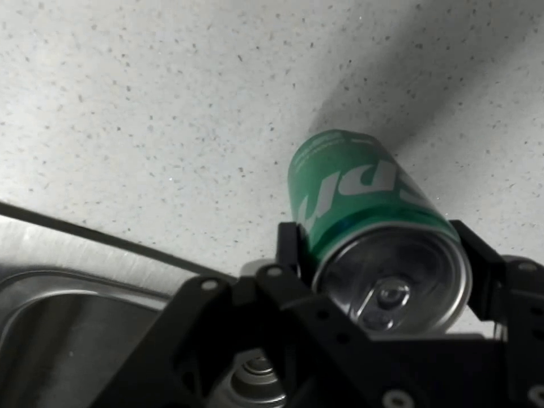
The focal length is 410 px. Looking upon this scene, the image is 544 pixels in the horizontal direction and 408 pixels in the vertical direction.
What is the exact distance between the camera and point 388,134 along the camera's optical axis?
0.252 metres

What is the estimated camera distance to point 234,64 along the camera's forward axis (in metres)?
0.222

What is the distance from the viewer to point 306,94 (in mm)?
235

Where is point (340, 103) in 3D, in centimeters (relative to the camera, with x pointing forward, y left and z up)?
(23.9, -4.0, 5.9)

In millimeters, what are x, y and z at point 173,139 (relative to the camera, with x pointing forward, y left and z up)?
(237, 55, 37)

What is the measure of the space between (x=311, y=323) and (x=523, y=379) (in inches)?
1.60

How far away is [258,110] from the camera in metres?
0.236

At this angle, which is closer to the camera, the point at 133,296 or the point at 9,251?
the point at 9,251

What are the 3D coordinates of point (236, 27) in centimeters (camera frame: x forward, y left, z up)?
(21.4, 1.8, 9.1)

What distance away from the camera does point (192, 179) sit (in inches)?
9.87

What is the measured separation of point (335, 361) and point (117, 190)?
0.667ft

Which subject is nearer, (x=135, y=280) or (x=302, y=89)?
(x=302, y=89)

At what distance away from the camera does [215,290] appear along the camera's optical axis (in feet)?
0.378

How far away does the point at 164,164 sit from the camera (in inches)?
9.61

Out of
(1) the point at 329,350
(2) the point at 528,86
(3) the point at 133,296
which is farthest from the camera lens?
(3) the point at 133,296

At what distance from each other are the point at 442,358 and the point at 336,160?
104 mm

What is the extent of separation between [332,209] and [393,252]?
0.085 feet

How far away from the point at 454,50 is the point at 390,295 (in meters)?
0.164

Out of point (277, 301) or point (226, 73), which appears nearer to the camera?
point (277, 301)

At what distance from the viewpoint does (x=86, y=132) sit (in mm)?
230

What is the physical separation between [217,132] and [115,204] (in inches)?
2.97

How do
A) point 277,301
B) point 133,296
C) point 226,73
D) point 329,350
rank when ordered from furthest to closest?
point 133,296
point 226,73
point 277,301
point 329,350

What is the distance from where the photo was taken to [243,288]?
0.124 metres
